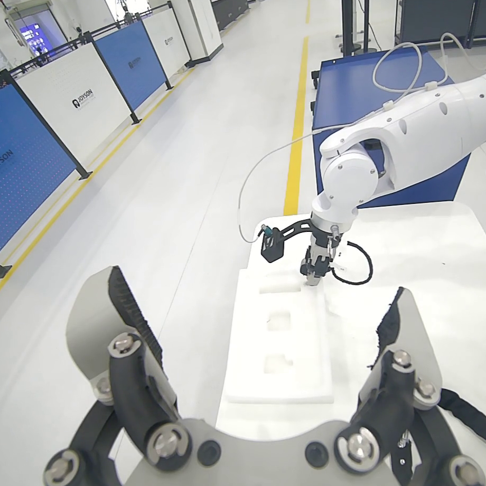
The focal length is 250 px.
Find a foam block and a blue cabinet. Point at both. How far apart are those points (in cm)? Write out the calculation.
Foam block: pixel (280, 351), depth: about 50.2 cm
Blue cabinet: pixel (351, 98), depth: about 73.9 cm
Gap across the image: about 72.0 cm
Depth gap = 73.9 - 50.2 = 23.7 cm
Distance = sqrt(gap across the image^2 + depth gap^2) = sqrt(72.0^2 + 23.7^2) = 75.8 cm
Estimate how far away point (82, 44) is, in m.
2.824
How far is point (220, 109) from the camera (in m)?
3.192
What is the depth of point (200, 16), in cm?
470.1
